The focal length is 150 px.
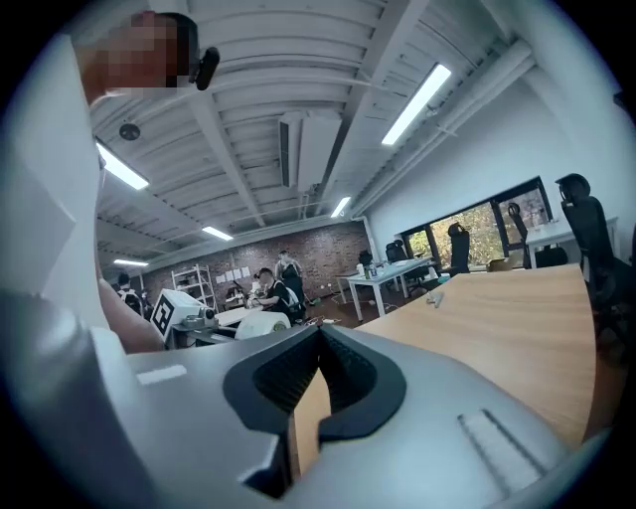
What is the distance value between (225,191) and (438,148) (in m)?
4.099

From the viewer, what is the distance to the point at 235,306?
107.38 inches

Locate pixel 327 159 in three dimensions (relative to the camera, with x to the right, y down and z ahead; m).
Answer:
(0.108, -1.418, 2.077)

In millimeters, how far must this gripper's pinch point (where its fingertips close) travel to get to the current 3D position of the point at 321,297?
4600

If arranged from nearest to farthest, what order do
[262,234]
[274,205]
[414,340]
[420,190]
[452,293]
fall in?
[414,340]
[452,293]
[420,190]
[274,205]
[262,234]

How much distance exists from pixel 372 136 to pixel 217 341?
2974 millimetres

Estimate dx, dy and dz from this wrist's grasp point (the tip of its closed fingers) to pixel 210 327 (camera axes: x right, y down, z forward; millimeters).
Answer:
(-177, 73, 97)

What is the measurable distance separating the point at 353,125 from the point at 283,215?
10.218 ft

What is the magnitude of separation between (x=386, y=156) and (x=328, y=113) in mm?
1897

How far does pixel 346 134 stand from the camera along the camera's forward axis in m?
1.657

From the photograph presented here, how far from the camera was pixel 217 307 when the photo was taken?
3953 millimetres

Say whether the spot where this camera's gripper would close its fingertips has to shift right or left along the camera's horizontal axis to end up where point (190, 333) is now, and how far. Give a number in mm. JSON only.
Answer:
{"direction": "left", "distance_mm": 176}

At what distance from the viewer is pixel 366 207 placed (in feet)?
13.244

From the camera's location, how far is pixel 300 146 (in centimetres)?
171.3

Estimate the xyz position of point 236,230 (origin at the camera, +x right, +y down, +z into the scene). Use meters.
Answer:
(-2.566, -0.686, 4.208)

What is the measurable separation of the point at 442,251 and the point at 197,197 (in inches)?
202.12

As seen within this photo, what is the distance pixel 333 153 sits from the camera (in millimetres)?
2128

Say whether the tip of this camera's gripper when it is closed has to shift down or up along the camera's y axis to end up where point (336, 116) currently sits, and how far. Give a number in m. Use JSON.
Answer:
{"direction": "up", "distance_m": 1.622}

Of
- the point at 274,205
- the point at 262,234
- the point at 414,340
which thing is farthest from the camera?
the point at 262,234

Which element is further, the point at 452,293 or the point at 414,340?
the point at 452,293

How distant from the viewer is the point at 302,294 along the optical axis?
7.996ft

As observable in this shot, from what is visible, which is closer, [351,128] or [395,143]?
[351,128]

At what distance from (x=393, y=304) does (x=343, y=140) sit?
2780mm

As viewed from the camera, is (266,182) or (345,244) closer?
(266,182)

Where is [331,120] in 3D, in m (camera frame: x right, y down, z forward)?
(0.124, -1.487, 1.374)

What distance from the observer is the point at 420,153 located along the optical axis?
6.313 feet

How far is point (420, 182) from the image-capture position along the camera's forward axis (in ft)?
8.716
